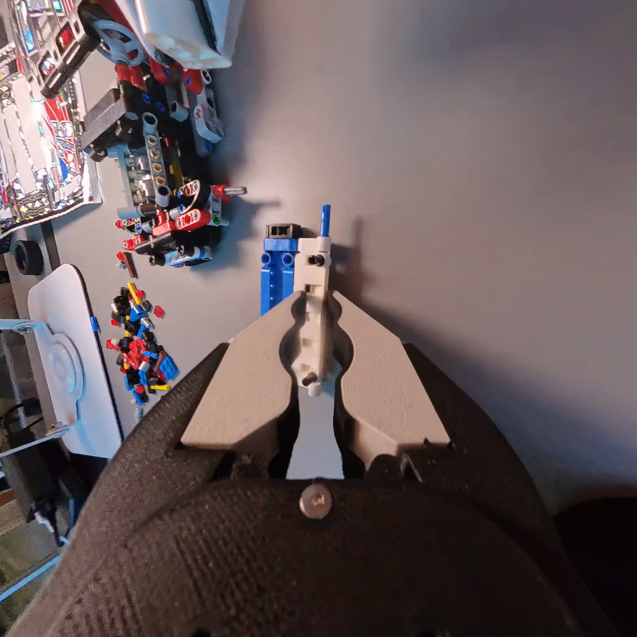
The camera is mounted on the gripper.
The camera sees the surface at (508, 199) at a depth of 0.112 metres.
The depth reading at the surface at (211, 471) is 0.058 metres.
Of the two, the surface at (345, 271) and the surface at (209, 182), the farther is the surface at (209, 182).
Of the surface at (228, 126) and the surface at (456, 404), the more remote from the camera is the surface at (228, 126).
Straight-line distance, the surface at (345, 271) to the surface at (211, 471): 0.116 metres.
